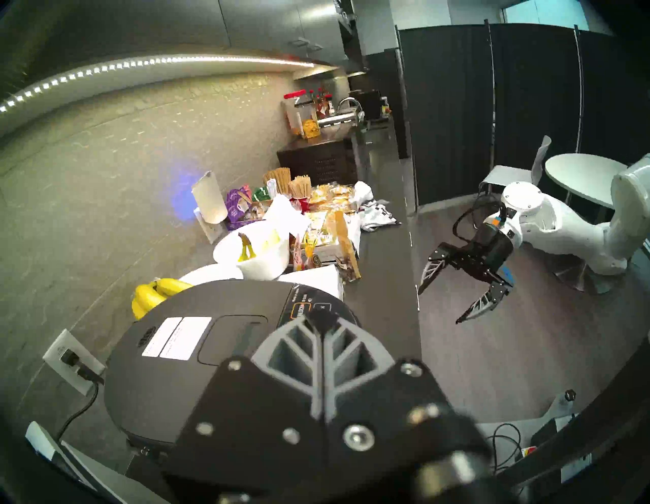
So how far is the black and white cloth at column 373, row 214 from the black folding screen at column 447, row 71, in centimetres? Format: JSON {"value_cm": 196.3}
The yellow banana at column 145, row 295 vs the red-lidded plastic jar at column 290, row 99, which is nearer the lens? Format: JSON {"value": "yellow banana"}
